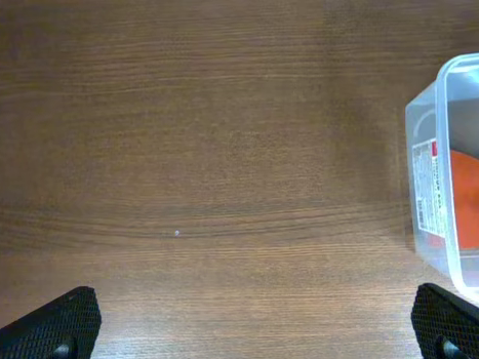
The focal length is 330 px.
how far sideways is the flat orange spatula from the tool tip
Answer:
Right by 8.6 inches
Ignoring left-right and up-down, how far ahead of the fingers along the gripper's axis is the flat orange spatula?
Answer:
8.6 inches
